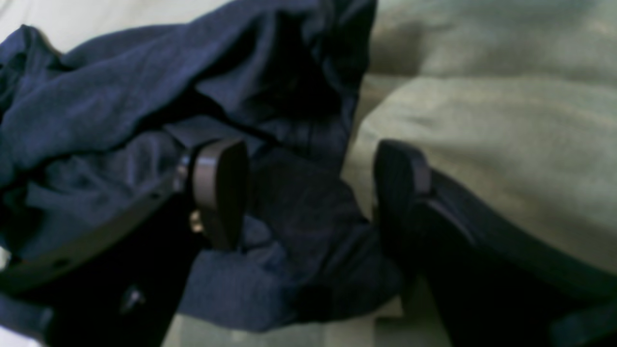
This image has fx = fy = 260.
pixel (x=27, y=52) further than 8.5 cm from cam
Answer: yes
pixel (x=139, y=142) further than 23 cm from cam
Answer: no
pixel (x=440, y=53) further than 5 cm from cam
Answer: yes
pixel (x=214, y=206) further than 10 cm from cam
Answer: no
